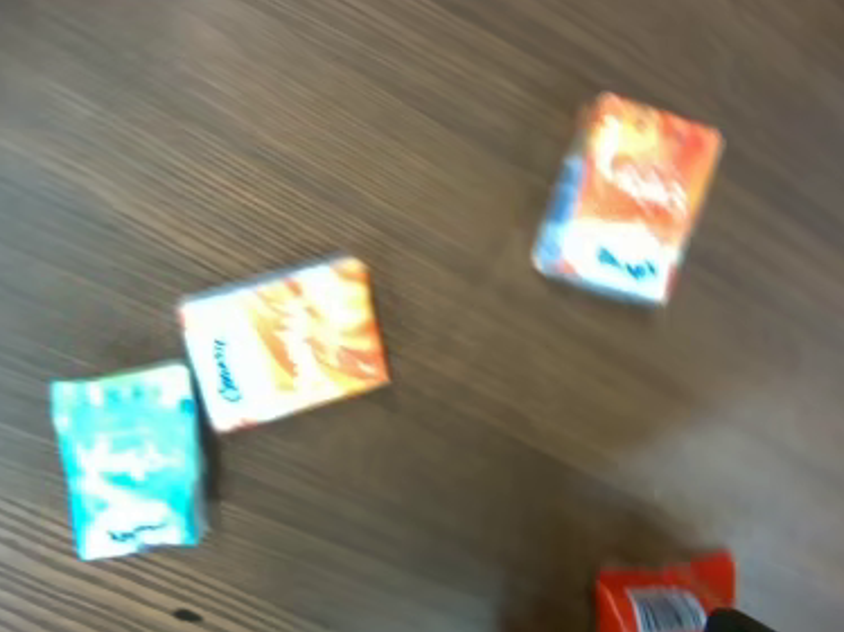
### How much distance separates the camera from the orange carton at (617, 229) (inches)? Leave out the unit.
11.8

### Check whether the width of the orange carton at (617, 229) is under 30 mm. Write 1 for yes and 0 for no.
0

